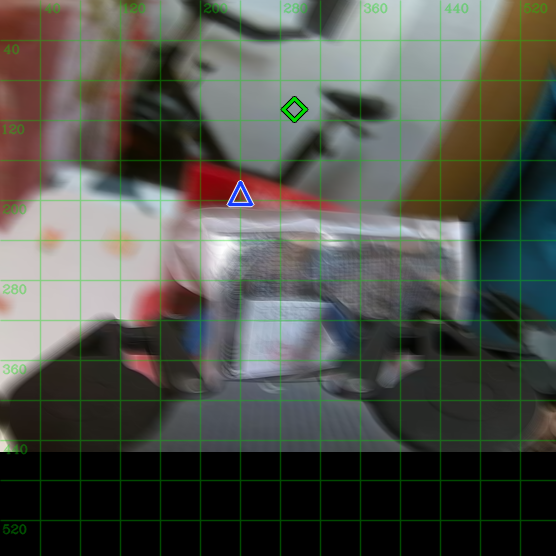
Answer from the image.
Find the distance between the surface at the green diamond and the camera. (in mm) 1151 mm
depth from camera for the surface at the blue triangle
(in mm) 427 mm
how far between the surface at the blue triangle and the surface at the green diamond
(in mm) 869 mm
